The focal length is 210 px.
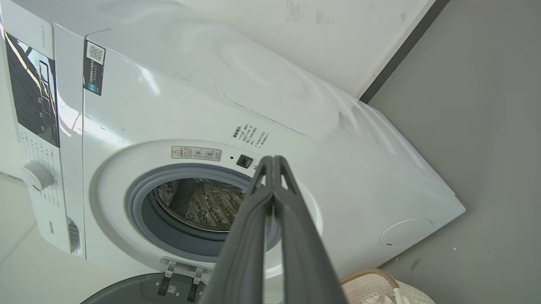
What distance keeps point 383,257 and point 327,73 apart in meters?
0.68

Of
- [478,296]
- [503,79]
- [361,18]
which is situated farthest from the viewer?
[361,18]

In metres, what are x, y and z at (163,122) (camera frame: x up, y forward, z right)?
(0.042, 0.302, -0.152)

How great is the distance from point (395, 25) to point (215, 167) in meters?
0.81

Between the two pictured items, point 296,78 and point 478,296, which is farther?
point 296,78

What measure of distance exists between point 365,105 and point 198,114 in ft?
2.34

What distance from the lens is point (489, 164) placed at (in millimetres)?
441

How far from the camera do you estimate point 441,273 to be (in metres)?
0.45

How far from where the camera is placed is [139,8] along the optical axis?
390 millimetres

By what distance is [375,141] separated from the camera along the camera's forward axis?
0.49 metres

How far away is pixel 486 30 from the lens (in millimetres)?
543

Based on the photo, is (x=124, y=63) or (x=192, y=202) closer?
(x=124, y=63)

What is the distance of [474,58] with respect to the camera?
0.55m

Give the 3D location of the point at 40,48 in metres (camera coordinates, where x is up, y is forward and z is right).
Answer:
(0.129, 0.249, -0.286)

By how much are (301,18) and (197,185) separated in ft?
2.42

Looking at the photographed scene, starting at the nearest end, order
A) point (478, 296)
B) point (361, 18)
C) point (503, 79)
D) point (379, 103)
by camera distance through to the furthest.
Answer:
point (478, 296)
point (503, 79)
point (361, 18)
point (379, 103)

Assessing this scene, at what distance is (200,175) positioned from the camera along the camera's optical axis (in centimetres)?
38.5

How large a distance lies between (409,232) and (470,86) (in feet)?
1.37

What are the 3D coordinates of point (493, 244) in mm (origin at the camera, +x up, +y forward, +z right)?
(-177, 384, 425)

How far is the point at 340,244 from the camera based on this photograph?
49.2cm

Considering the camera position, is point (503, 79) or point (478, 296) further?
point (503, 79)

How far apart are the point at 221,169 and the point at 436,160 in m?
0.56

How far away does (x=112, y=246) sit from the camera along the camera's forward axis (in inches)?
19.87
